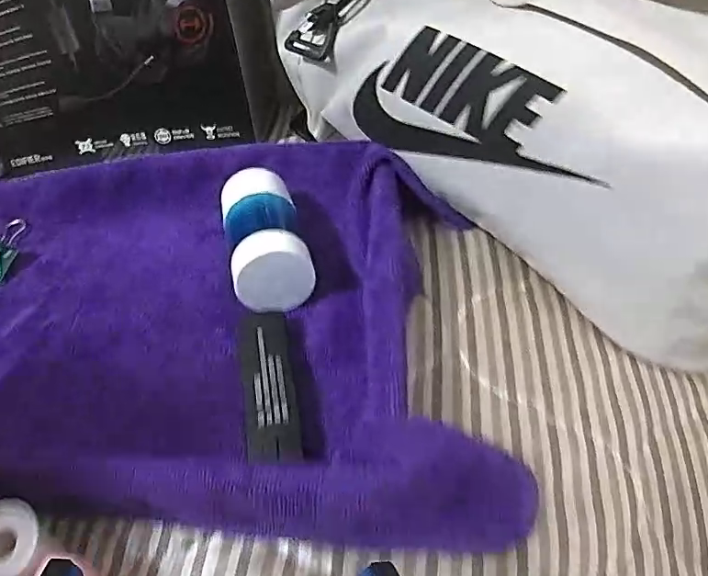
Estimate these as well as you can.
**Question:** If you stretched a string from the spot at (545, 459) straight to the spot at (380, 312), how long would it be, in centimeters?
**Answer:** It comes to 8.4 cm.

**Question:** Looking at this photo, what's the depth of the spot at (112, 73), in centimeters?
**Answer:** 34.3 cm or so.

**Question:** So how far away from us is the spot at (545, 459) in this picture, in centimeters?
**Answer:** I'd estimate 20.1 cm.

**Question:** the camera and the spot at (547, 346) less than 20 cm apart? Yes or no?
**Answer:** no

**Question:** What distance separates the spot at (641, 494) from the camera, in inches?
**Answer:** Depth: 7.5 in.

